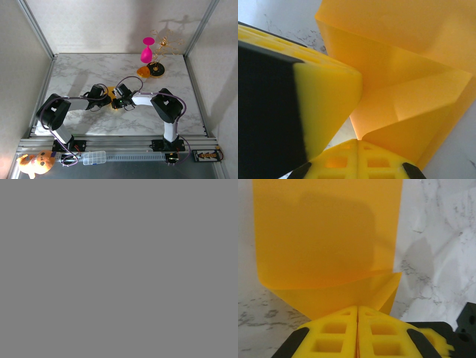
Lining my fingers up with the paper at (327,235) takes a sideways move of 2 cm left.
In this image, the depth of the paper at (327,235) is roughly 8 cm.
